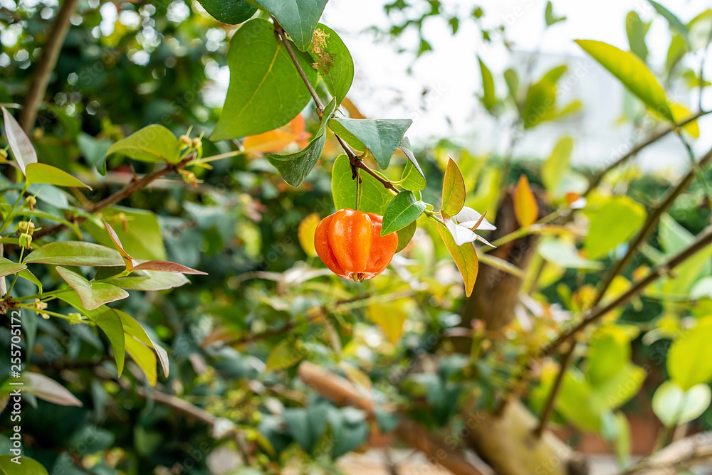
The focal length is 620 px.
<question>I'd like the distance from the camera to the brown branch at (x=320, y=110).
1) 126 millimeters 2) 193 millimeters 3) 452 millimeters 4) 295 millimeters</question>
<answer>2)</answer>
<question>does the camera sit more than 400 millimeters from the reddish young leaf at (x=167, y=267)
1) Yes 2) No</question>
<answer>2)</answer>
<question>Distance of the heart-shaped leaf at (x=261, y=83) from the lens?
1) 50 millimeters 2) 223 millimeters 3) 24 millimeters 4) 105 millimeters</question>
<answer>2)</answer>
<question>For this image, determine the depth of the ripe orange fruit.
1) 195 millimeters 2) 47 millimeters 3) 96 millimeters</question>
<answer>1)</answer>
<question>Which one is deeper in the image, the spot at pixel (x=362, y=239) or the spot at pixel (x=270, y=119)?
1) the spot at pixel (x=270, y=119) 2) the spot at pixel (x=362, y=239)</question>
<answer>1)</answer>
<question>For this image, determine the depth of the spot at pixel (x=253, y=60).
1) 428 millimeters 2) 220 millimeters</question>
<answer>2)</answer>
<question>Determine the distance from the reddish young leaf at (x=167, y=267) to the brown branch at (x=320, y=110).
1) 19 millimeters 2) 49 millimeters 3) 31 millimeters 4) 77 millimeters</question>
<answer>4)</answer>
<question>How far apart, point to point, are the ripe orange fruit at (x=354, y=244) and the heart-shaped leaf at (x=261, y=83)?
1) 138 millimeters 2) 72 millimeters</question>
<answer>2)</answer>
